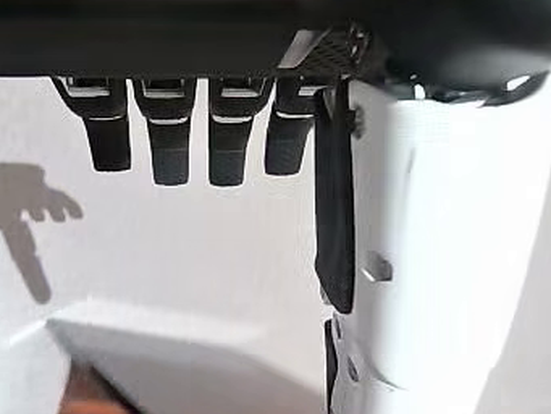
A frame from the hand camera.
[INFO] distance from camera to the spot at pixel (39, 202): 577 mm
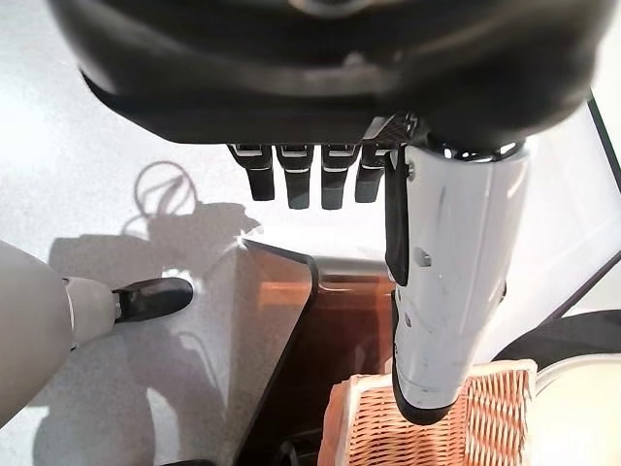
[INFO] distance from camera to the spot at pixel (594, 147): 1285 mm
